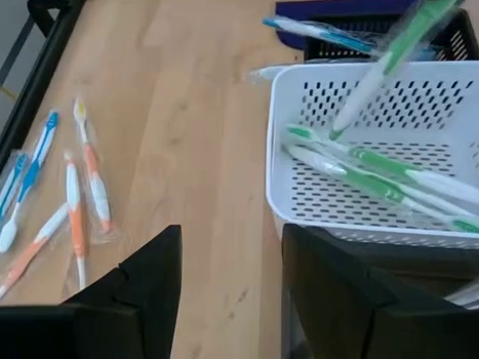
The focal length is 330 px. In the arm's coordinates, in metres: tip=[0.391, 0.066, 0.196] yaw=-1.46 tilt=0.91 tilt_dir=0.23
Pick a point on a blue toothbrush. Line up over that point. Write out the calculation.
Blue toothbrush: at (319, 33)
Spot straight below the gripper: (250, 324)
Error right in the picture ≈ 0.094 m
Error up in the picture ≈ 0.265 m
Picture right, in the arm's axes = (cos(yaw), sin(yaw)) = (cos(-1.46), sin(-1.46)) = (0.111, -0.994)
Picture up, in the arm's axes = (-sin(yaw), cos(yaw)) = (0.994, 0.111)
Move = error right × picture right + error up × picture up = 0.094 × (0.111, -0.994) + 0.265 × (0.994, 0.111) = (0.274, -0.064) m
New position = tip + move = (0.391, 0.066) + (0.274, -0.064) = (0.665, 0.002) m
Distance to move = √(0.274² + (-0.064)²) = 0.281 m
Already lined up (within 0.02 m)? 0.281 ≥ 0.02, so no
